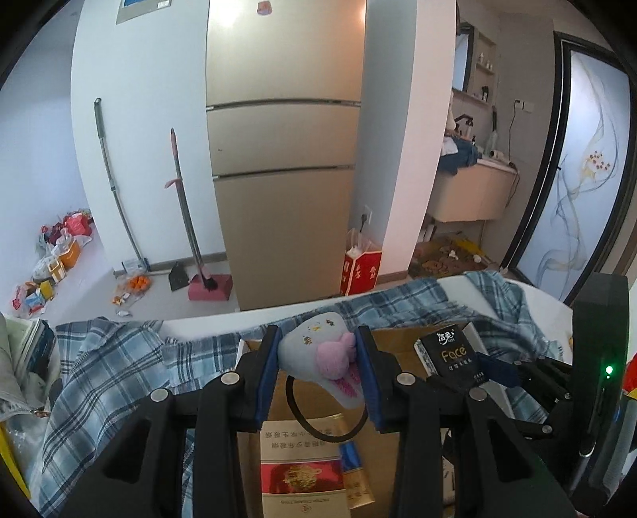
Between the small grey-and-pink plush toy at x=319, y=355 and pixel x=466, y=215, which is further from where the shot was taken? In this photo, of pixel x=466, y=215 and the small grey-and-pink plush toy at x=319, y=355, the more distant one is pixel x=466, y=215.
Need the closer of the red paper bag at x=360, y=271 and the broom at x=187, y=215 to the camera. Between the red paper bag at x=360, y=271 and the broom at x=187, y=215, the one more in the foreground is the broom.
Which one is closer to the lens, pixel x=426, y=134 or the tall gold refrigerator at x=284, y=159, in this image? Between pixel x=426, y=134 and the tall gold refrigerator at x=284, y=159, the one that comes first in depth is the tall gold refrigerator at x=284, y=159.
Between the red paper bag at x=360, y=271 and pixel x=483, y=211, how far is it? The actual distance between pixel x=483, y=211 and the red paper bag at x=360, y=271 is close to 97.2 centimetres.
